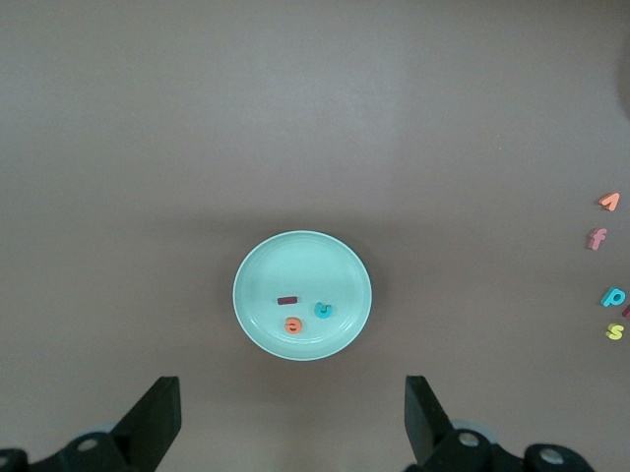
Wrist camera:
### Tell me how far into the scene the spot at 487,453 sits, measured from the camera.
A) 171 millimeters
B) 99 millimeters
B)

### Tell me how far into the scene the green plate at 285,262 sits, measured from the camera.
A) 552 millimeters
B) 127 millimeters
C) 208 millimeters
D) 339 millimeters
A)

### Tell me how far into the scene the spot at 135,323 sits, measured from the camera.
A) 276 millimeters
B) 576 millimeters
B)

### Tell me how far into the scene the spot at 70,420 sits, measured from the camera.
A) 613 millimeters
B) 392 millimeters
A)

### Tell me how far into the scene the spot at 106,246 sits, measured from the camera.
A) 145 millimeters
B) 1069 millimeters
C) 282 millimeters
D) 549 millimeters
D)

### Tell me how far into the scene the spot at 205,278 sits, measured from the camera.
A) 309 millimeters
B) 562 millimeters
B)

